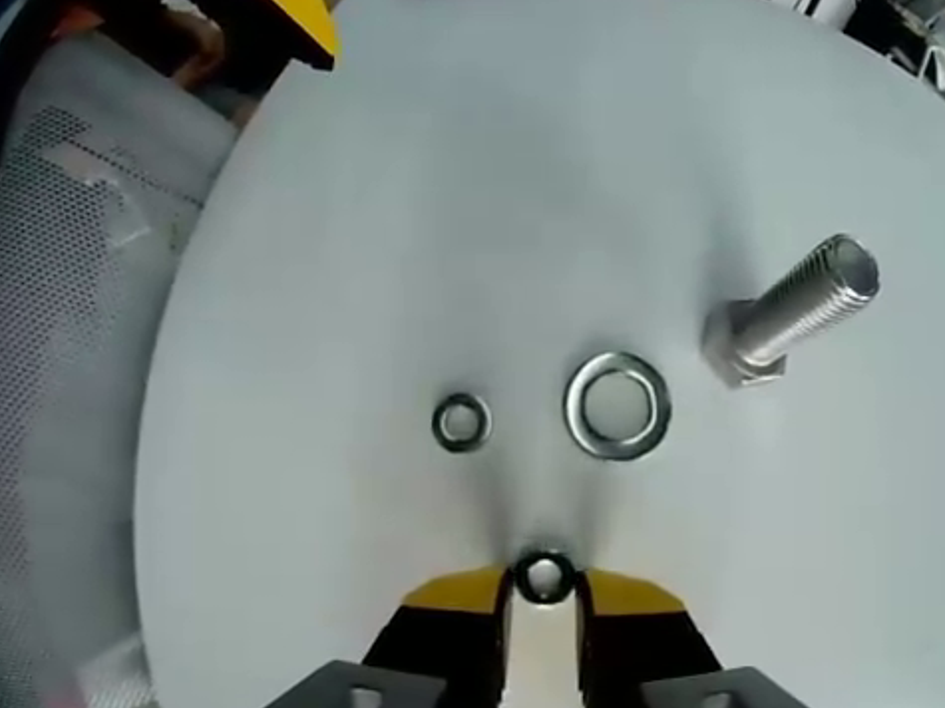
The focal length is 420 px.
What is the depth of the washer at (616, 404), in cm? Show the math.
True size ≈ 3.4 cm
Edges: (616, 353), (616, 460)
Size in the image = 460 - 353 = 107 px
Depth = focal length * true size / size in the image = 420 * 3.4 / 107 = 13.3 cm
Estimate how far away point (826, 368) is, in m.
0.135
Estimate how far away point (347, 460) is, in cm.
12.9
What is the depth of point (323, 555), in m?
0.122
